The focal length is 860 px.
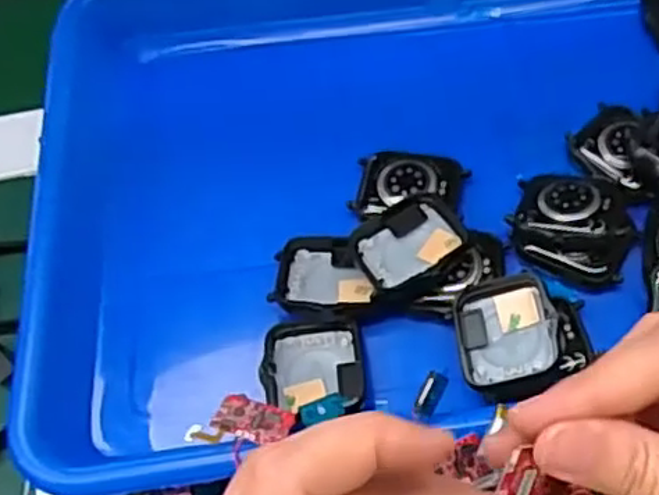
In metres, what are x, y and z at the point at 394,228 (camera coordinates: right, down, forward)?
(0.026, -0.007, 0.342)

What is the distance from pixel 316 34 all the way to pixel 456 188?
0.117 metres

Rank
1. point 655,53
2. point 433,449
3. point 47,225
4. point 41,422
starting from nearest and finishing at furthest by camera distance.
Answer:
point 433,449 → point 41,422 → point 47,225 → point 655,53

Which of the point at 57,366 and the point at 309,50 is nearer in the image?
the point at 57,366

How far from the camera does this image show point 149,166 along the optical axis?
384 mm

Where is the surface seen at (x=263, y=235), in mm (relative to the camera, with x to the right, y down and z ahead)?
(-29, -5, 400)

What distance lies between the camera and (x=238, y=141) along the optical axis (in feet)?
1.330

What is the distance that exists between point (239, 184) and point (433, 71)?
110mm

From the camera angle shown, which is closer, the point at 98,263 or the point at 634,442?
the point at 634,442

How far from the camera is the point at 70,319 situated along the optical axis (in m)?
0.347

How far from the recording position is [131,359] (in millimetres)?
355

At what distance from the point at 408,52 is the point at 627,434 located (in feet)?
0.895

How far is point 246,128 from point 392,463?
25.6 centimetres

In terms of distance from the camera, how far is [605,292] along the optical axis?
324 mm

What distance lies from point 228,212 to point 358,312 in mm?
96

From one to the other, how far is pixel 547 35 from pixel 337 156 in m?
0.118

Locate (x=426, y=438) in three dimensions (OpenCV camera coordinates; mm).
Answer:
(21, 41, 183)

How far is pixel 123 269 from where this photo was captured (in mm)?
368

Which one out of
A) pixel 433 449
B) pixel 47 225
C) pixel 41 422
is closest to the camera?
pixel 433 449

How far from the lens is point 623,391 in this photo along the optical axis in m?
0.190

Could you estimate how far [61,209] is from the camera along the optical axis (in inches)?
14.20

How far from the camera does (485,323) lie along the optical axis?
0.316 meters

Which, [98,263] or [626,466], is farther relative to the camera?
[98,263]
